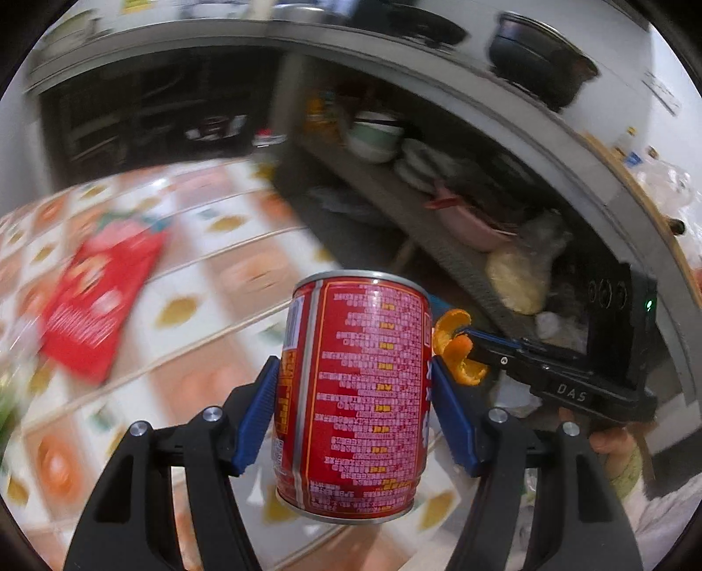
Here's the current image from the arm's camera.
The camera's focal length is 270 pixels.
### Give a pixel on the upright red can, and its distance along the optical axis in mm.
(355, 395), 77 millimeters

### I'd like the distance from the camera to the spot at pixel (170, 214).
292 millimeters.

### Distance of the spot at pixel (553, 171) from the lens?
338 millimeters.

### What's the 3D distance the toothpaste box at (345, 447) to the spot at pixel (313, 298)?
Not visible.

